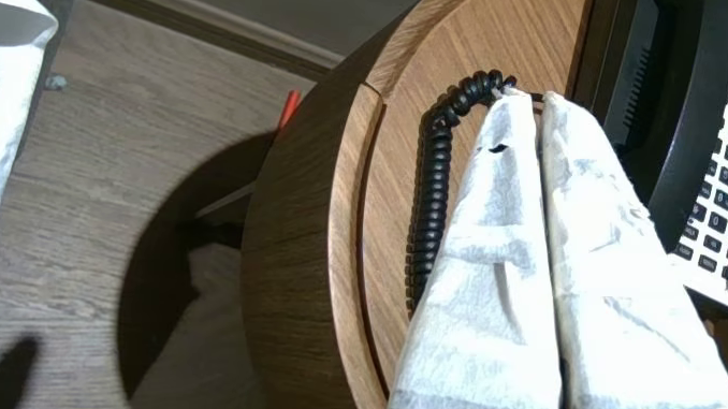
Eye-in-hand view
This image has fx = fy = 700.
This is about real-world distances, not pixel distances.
Could you work out the distance between the spot at (352, 362) and the spot at (227, 110)? Roughly 26.1 inches in a straight line.
Let me know the depth of the spot at (222, 12). Estimated at 34.5 inches.
Which would the camera see as farther away: the spot at (12, 25) or the spot at (227, 110)? The spot at (227, 110) is the more distant one.
In this image, is the spot at (281, 338) over 20 inches away from the camera? no
Am I right that the spot at (352, 362) is closer to the camera than the spot at (231, 54), or not? yes
Please tell me the depth of the spot at (615, 61) as seen from the camera. The camera is 14.9 inches from the spot at (615, 61).
Please determine how far apart the spot at (615, 61) and the spot at (222, 12) are. Approximately 24.0 inches.
